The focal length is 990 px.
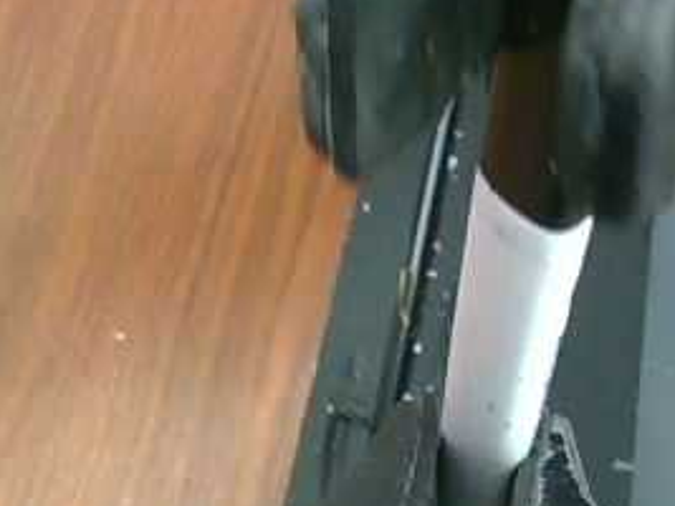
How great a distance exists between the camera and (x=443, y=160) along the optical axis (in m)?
0.444

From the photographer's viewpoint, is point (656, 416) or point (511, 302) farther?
point (656, 416)

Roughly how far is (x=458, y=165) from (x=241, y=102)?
10.0 centimetres

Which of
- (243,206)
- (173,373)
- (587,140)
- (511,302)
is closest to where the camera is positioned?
(587,140)

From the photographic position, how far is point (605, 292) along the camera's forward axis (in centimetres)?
44.3

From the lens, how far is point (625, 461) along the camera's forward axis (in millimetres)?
414

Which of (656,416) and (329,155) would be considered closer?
(329,155)

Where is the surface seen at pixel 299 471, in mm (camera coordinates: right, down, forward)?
(-13, 79, 366)

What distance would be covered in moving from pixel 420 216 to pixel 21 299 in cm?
16.3

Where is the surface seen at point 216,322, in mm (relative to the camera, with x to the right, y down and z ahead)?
(-42, 25, 372)

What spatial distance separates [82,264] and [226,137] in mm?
78

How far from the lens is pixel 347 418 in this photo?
38.0 cm

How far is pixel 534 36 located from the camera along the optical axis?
8.4 cm

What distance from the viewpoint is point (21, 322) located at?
1.133 ft

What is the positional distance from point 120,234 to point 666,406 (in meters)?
0.247

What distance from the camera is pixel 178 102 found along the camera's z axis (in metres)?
0.399

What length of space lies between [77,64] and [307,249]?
4.23 inches

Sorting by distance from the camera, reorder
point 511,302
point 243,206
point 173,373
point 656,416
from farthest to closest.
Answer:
point 656,416, point 243,206, point 173,373, point 511,302

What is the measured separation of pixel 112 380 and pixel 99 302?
0.028 meters

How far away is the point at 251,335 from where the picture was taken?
376 millimetres

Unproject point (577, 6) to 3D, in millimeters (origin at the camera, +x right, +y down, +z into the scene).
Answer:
(14, -14, 56)

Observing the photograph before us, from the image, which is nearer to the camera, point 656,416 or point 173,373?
point 173,373

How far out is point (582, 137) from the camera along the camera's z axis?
5.5 cm
